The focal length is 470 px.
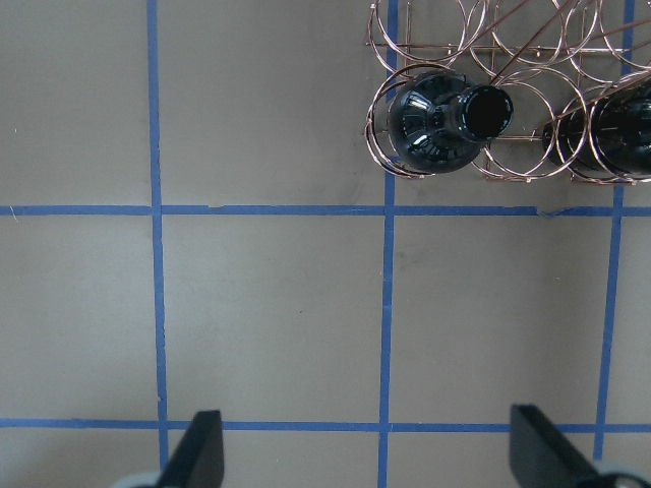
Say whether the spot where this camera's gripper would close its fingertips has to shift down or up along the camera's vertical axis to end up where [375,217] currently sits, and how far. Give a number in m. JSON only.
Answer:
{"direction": "up", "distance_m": 0.086}

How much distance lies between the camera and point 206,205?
19.51 inches

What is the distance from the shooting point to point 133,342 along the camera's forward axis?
20.23 inches

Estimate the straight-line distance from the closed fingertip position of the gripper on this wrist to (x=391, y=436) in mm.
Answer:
397

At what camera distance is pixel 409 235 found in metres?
0.50

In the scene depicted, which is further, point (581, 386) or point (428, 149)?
point (581, 386)

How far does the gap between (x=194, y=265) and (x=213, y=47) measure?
0.23m

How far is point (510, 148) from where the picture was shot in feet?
1.59

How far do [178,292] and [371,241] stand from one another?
0.21 m

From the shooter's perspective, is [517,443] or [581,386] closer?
[517,443]

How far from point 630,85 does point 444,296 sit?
0.825ft

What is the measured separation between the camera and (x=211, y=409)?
52.1 cm

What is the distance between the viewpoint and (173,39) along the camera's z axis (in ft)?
1.56

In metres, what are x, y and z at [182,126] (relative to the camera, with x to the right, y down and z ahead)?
(-0.149, -0.121, 0.487)

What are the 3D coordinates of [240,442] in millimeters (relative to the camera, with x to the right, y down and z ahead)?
(-97, 220, 525)

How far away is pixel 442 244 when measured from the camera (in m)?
0.50

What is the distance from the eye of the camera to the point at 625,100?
349 mm

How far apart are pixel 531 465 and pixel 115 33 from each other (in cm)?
51.8

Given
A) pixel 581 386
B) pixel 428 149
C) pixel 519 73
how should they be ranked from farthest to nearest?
pixel 581 386, pixel 519 73, pixel 428 149

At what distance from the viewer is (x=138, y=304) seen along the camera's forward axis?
1.670ft

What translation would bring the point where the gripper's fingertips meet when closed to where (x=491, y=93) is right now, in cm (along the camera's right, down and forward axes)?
(6.9, -13.2, 7.3)

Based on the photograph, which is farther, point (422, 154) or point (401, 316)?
point (401, 316)

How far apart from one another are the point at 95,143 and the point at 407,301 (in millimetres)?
366

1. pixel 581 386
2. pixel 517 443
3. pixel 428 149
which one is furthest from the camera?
pixel 581 386

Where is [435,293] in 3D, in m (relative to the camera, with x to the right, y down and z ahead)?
(0.115, 0.052, 0.502)

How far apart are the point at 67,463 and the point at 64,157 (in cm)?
34.1

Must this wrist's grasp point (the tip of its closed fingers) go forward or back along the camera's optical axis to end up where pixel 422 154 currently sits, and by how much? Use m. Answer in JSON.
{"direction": "forward", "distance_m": 0.166}
